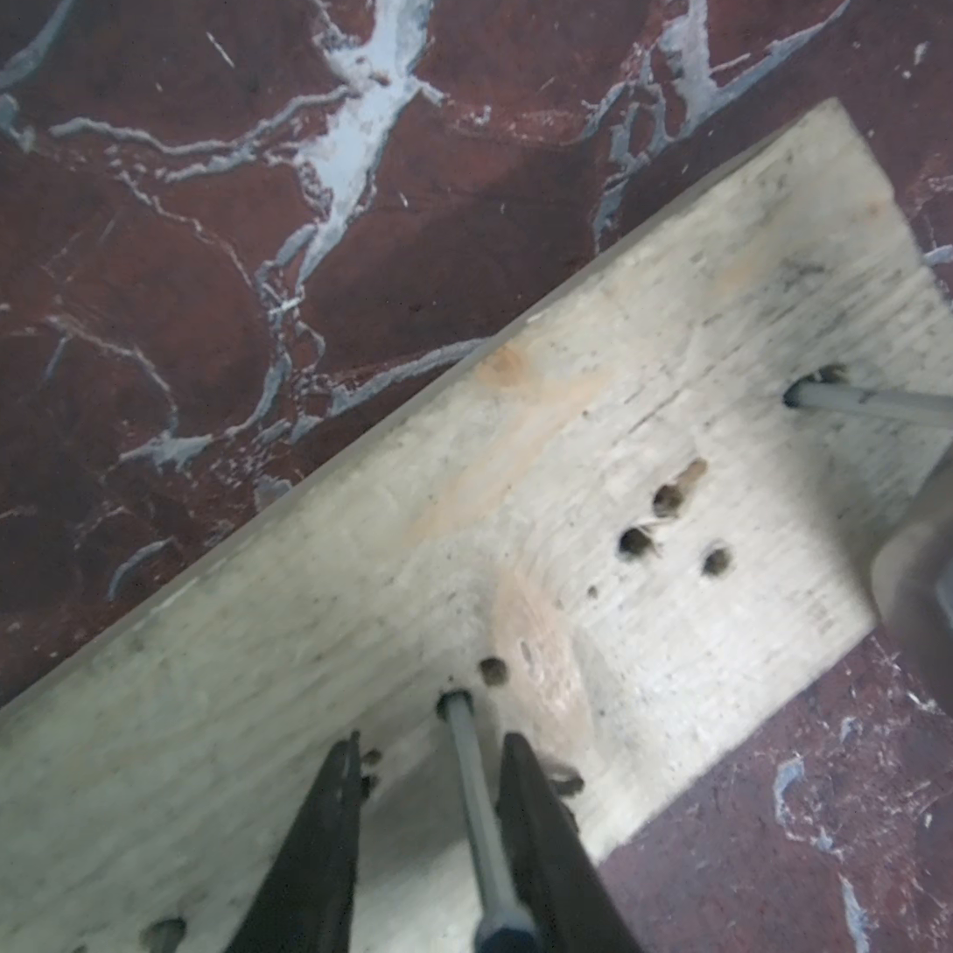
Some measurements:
From the end effector fingertips to the wooden board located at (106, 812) it is 0.05m.
